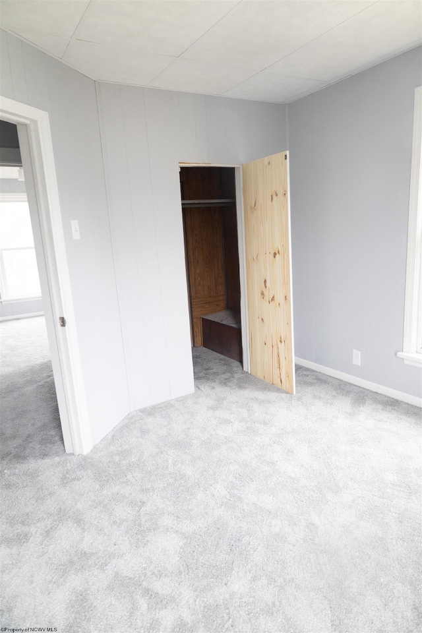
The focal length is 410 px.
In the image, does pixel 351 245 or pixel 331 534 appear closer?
pixel 331 534

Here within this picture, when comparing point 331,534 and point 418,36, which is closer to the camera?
point 331,534

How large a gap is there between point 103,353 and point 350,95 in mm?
2656

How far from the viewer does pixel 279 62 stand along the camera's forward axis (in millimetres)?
2686

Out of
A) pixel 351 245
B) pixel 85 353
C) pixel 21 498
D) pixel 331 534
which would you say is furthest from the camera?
pixel 351 245

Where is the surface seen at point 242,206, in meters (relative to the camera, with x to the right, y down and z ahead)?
(0.28, -0.96, 3.55)

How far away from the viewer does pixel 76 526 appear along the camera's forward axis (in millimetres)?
2006

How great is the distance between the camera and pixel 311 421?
114 inches

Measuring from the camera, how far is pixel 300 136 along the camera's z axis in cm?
360

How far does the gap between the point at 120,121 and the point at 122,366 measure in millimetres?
1789

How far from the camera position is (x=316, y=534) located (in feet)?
6.10

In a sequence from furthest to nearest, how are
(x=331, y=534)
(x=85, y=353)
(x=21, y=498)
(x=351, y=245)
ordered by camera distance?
(x=351, y=245)
(x=85, y=353)
(x=21, y=498)
(x=331, y=534)

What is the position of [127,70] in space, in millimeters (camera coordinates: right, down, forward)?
(-541, -1592, 2637)

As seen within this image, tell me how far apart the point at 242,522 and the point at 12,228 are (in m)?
6.89

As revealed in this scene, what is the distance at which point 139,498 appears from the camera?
219 cm

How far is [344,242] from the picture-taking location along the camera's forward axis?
3.32 meters

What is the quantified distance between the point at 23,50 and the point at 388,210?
2.49 meters

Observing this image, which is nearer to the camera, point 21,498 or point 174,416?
point 21,498

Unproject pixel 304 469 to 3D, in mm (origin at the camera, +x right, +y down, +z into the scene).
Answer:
(538, 880, 2346)

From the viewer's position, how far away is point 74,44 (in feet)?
7.29

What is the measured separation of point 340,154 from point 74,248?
2.18 meters

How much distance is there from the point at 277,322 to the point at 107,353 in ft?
4.62

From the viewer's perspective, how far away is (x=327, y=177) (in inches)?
133
